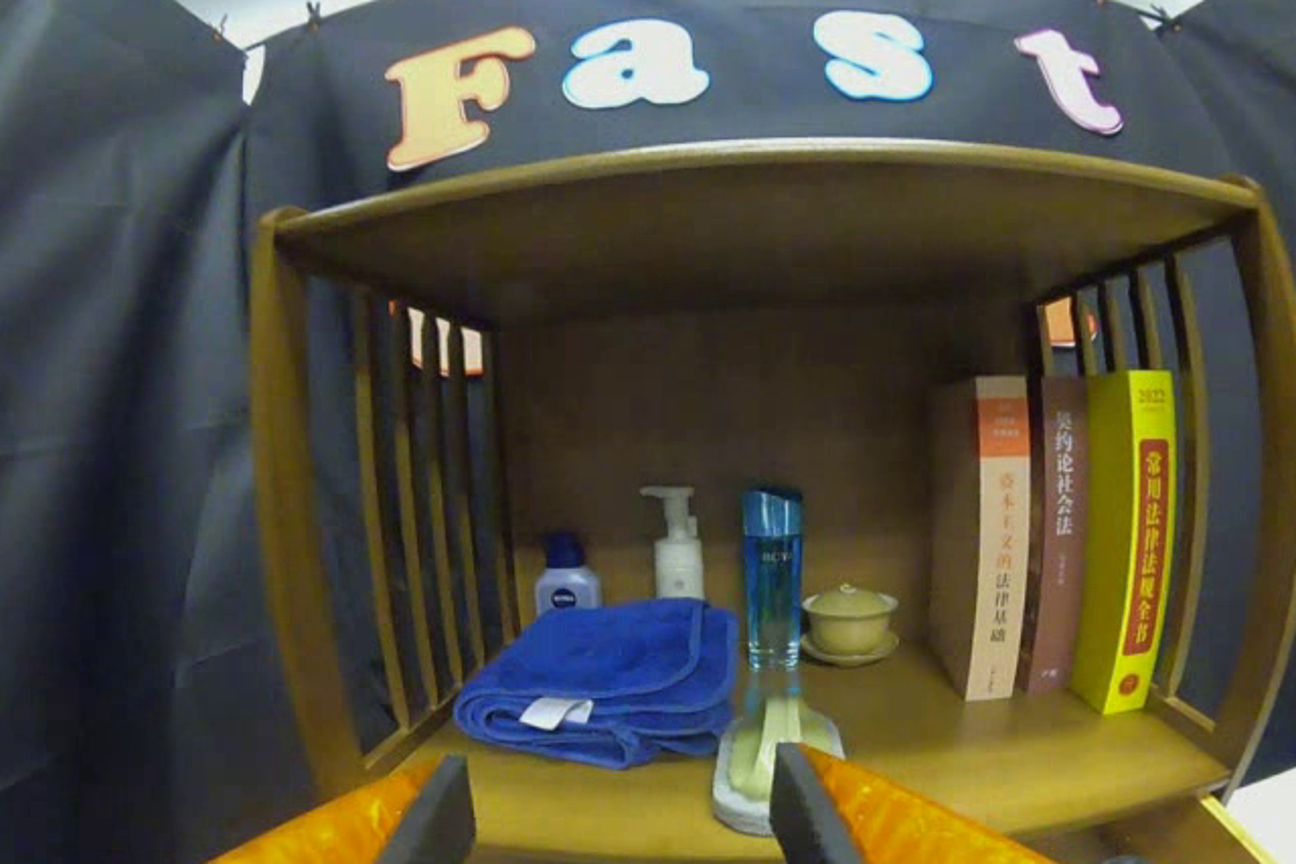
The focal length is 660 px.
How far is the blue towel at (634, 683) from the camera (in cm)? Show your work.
Actual size ≈ 18.5 cm
Opposite edges: (466, 683), (732, 683)
Apparent size = 732 - 466 = 266 px
Depth = focal length · actual size / apparent size = 660 · 18.5 / 266 = 45.9 cm
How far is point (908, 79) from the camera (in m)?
0.853
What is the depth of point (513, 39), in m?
0.966
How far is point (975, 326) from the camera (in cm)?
58.3
